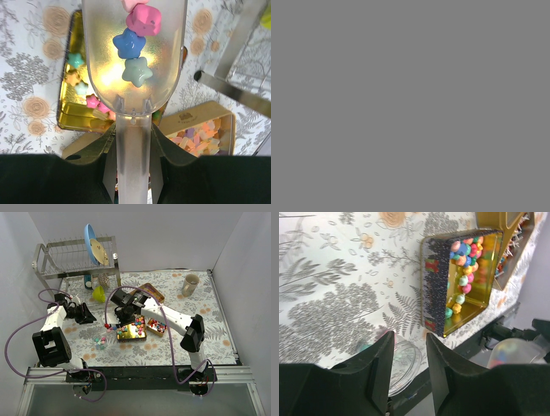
Q1. What's the camera's distance to the teal star candy at x=136, y=72, in mm? No need to be exact. Write numbers in words.
A1. ninety-five millimetres

Q2. What's the range from the camera to the scoop at x=134, y=98, in mm? No need to be exact. Write numbers in words.
A2. one hundred three millimetres

Q3. Could you check if the spot at pixel x=259, y=123 is closer to the camera than 1100 millimetres?
A3. yep

